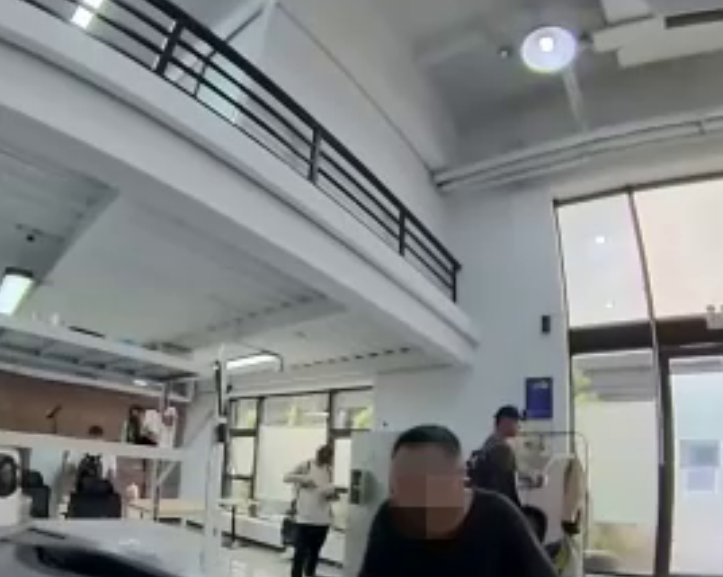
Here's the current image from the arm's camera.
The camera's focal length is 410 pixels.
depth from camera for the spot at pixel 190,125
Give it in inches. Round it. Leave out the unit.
72
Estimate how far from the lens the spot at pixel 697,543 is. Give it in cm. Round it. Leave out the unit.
269
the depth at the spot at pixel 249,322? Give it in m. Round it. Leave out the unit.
3.80
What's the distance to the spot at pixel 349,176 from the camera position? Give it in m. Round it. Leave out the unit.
3.32
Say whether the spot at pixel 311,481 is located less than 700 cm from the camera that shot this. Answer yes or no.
yes
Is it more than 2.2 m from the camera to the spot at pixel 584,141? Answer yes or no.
yes
